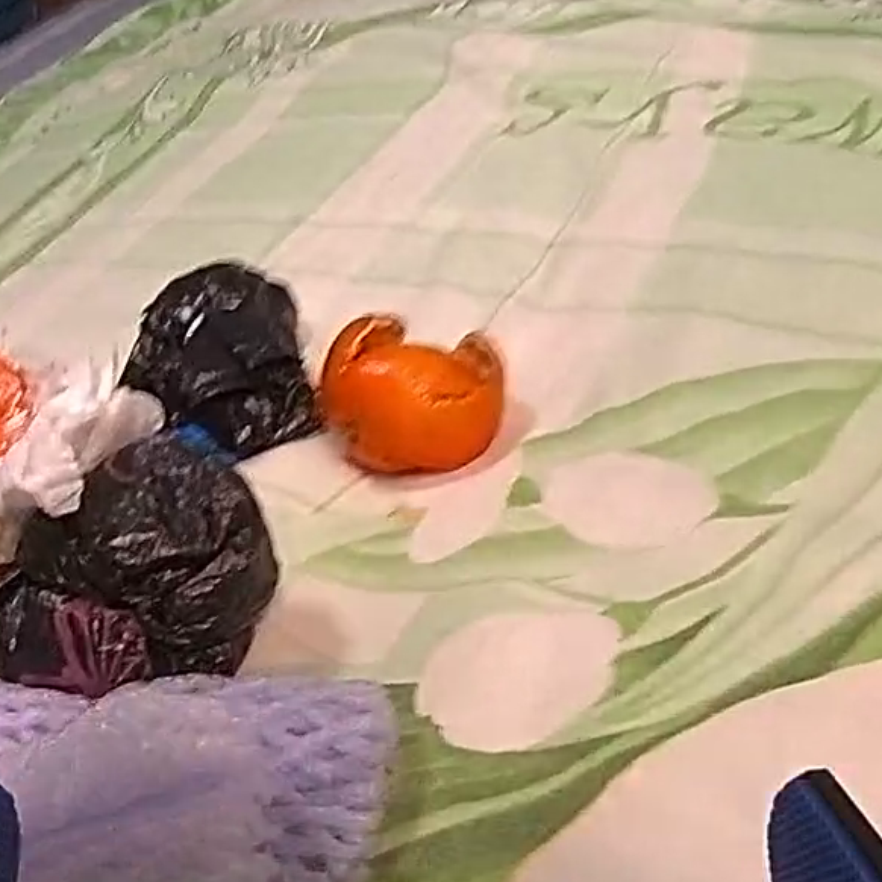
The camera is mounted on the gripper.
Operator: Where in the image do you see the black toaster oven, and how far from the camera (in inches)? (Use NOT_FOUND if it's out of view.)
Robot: NOT_FOUND
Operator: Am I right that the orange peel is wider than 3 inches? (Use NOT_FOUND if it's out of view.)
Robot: No.
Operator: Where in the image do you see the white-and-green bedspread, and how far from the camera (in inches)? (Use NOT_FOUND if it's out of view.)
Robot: column 779, row 469, 10.2 inches
